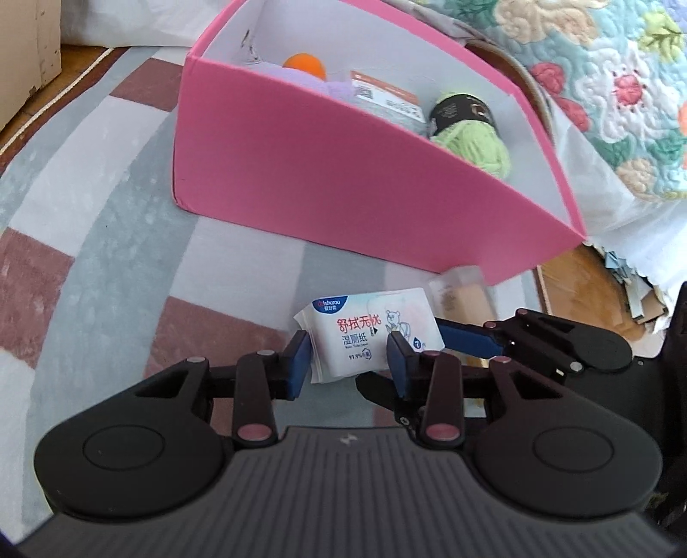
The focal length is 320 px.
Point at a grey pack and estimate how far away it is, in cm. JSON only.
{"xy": [387, 97], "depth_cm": 27.5}
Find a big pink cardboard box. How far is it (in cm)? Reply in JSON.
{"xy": [344, 172], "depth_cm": 15.1}
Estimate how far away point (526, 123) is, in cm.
27.1
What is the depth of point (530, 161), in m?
0.265
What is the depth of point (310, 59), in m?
0.243
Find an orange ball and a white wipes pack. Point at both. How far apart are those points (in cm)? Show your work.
Orange ball: pixel (304, 65), depth: about 23.9 cm
White wipes pack: pixel (369, 333), depth: about 15.4 cm
Difference in the image plane: about 21.3 cm
Depth difference = 23.9 - 15.4 = 8.5 cm
Straight-line distance = sqrt(difference in the image plane^2 + depth difference^2) = sqrt(21.3^2 + 8.5^2) = 22.9 cm
